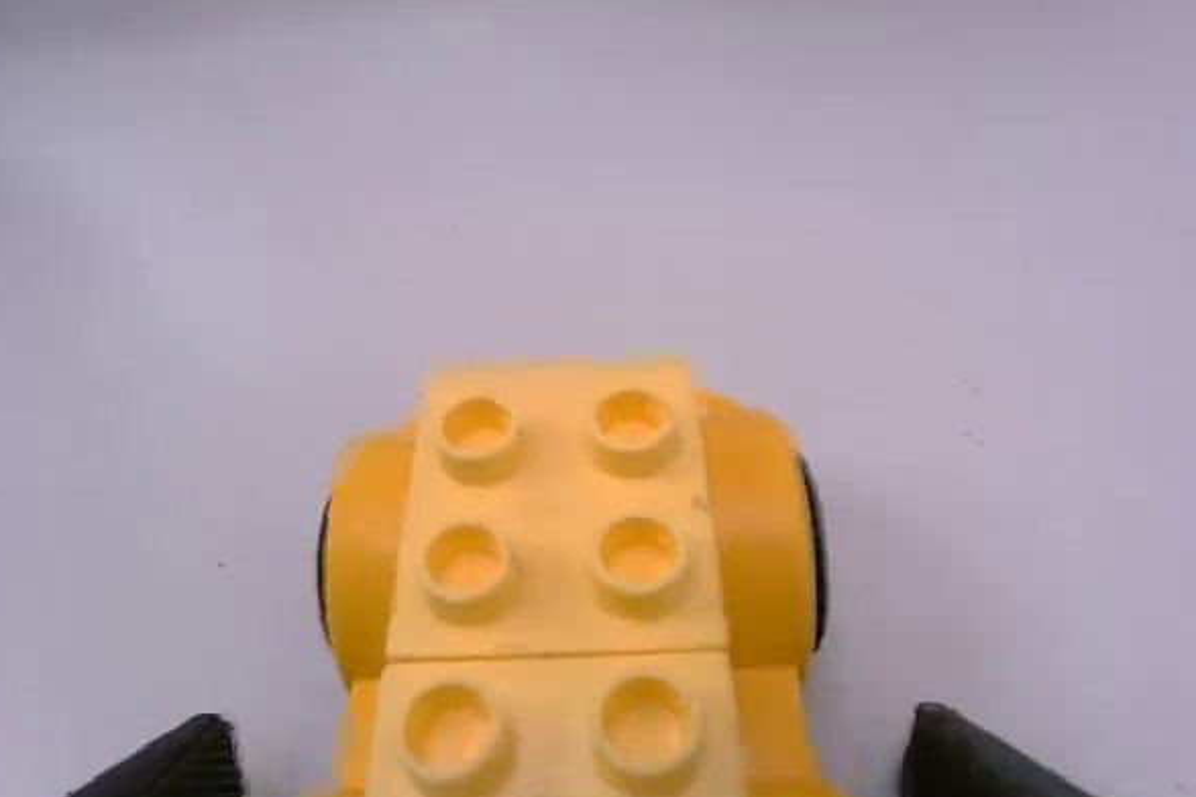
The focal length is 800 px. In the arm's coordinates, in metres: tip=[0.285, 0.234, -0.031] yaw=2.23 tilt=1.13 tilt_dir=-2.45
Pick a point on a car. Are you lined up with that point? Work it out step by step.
Car: at (555, 655)
Going straight down, the gripper lands at: (568, 755)
Offset right in the picture ≈ 0.001 m
Offset up in the picture ≈ 0.000 m
Picture right, in the arm's axes = (cos(yaw), sin(yaw)) = (cos(2.23), sin(2.23)) = (-0.612, 0.790)
Picture up, in the arm's axes = (-sin(yaw), cos(yaw)) = (-0.790, -0.612)
Move = offset right · picture right + offset up · picture up = 0.001 · (-0.612, 0.790) + 0.000 · (-0.790, -0.612) = (-0.001, 0.001) m
New position = tip + move = (0.285, 0.234) + (-0.001, 0.001) = (0.284, 0.235) m
Length of the move = √((-0.001)² + 0.001²) = 0.001 m
Lined up (within 0.02 m)? 0.001 < 0.02, so yes
